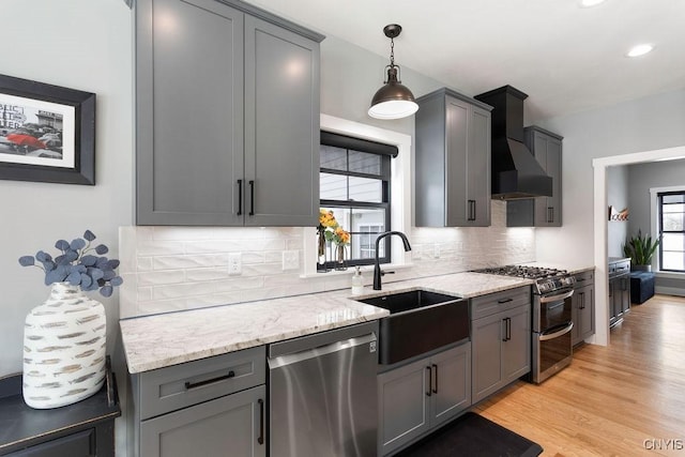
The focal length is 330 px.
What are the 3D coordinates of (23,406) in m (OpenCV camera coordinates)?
(-1.25, 0.69, 1.28)

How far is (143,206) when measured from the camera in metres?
1.51

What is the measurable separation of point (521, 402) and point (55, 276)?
127 inches

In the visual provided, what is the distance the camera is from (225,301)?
2004 mm

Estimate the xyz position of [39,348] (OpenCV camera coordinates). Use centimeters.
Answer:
(-114, 45, 123)

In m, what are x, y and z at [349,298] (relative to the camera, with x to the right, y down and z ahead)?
(0.05, 0.48, 2.25)

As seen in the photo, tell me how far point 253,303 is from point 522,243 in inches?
150

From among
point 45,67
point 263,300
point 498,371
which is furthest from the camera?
point 498,371

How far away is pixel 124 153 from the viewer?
172 centimetres

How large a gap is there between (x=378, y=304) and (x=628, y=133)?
3.76 m

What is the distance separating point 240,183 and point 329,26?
1500mm

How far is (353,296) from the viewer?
7.42ft

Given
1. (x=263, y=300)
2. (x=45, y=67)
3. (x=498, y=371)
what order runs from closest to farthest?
(x=45, y=67) < (x=263, y=300) < (x=498, y=371)

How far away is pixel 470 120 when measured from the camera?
10.1ft

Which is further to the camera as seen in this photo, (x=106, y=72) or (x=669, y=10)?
(x=669, y=10)

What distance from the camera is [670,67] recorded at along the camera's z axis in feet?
10.0

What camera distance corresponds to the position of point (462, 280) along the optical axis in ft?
9.70

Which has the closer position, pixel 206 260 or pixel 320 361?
pixel 320 361

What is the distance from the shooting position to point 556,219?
4.28m

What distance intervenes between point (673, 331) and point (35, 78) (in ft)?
22.8

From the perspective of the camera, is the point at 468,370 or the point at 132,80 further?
the point at 468,370

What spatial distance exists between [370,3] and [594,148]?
11.6 ft

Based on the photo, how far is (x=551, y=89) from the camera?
3.52 m
